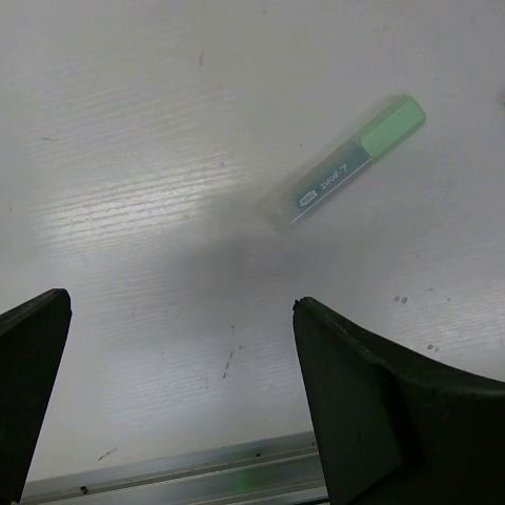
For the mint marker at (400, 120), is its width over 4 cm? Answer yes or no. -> No.
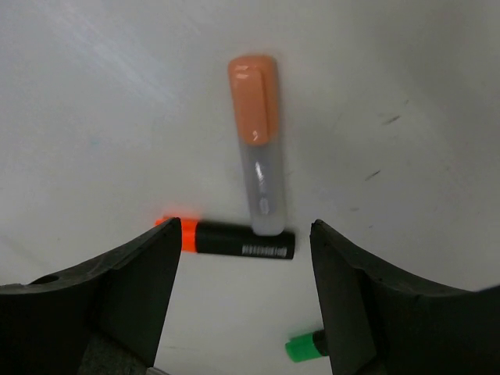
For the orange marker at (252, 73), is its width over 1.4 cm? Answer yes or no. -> Yes.
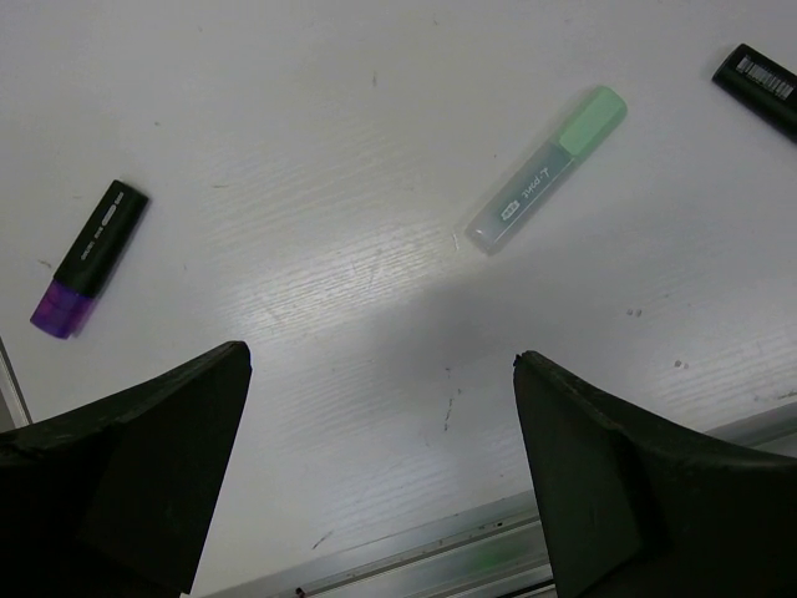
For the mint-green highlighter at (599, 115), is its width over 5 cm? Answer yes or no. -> No.
